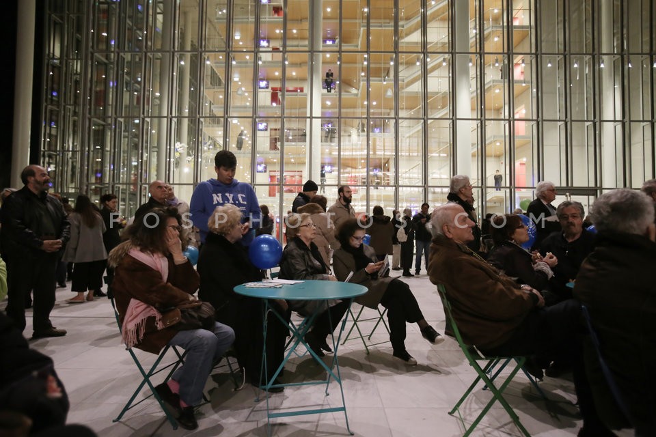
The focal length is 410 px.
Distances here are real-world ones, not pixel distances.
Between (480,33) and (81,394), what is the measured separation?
1560 centimetres

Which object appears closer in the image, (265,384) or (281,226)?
(265,384)

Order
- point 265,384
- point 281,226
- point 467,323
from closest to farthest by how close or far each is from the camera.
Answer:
point 467,323, point 265,384, point 281,226

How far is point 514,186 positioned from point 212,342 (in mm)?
13596

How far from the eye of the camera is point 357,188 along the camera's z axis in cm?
1444

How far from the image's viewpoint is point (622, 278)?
68.4 inches

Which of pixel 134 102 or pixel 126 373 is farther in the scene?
pixel 134 102

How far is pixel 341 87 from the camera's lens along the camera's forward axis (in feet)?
47.5

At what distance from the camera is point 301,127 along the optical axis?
14758 millimetres

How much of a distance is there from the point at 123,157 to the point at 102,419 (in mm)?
13604

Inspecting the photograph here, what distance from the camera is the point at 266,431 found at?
256 cm

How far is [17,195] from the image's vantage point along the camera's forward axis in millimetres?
4289

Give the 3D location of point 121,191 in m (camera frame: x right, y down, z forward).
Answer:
(-7.16, -0.94, 14.36)

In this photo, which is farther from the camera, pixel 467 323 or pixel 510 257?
pixel 510 257

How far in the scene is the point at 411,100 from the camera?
14.9 m

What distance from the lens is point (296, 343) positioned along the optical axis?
10.0ft

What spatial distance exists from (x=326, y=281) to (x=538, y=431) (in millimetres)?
1761

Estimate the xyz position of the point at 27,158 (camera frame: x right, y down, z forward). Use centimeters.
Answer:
(-1057, -213, 1454)

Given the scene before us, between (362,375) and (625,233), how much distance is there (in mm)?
2404

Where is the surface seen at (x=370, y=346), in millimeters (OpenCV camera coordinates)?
(459, 1377, 4438)

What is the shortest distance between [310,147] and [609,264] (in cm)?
1324

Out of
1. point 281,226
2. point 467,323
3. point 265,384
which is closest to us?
point 467,323

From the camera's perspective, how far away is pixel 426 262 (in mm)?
9125
